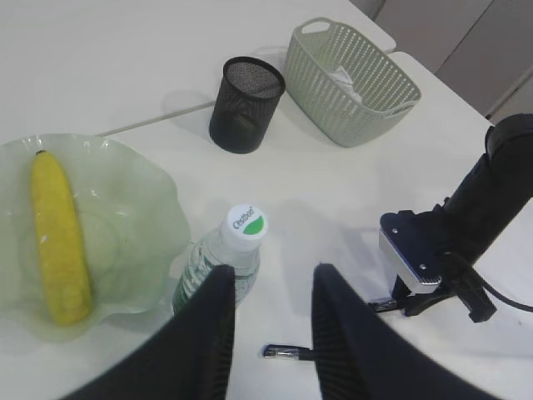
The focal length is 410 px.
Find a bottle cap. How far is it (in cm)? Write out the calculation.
Location: (245, 225)
Edge pixels: (233, 248), (254, 206)
Apparent span = √((254 − 233)² + (248 − 206)²) = 47 px
Physical span ≈ 3.4 cm
Distance = focal length × physical span / apparent span = 410 × 3.4 / 47 = 29.7 cm
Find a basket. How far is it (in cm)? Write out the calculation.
Location: (352, 122)
Edge pixels: (293, 31), (390, 128)
Apparent span = √((390 − 293)² + (128 − 31)²) = 137 px
Physical span ≈ 21.5 cm
Distance = focal length × physical span / apparent span = 410 × 21.5 / 137 = 64.3 cm
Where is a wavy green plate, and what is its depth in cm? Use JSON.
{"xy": [136, 229], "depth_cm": 44.7}
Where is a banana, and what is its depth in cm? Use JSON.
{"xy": [60, 242], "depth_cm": 38.0}
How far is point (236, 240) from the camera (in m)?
0.284
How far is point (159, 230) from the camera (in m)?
0.435
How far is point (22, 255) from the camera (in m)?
0.396
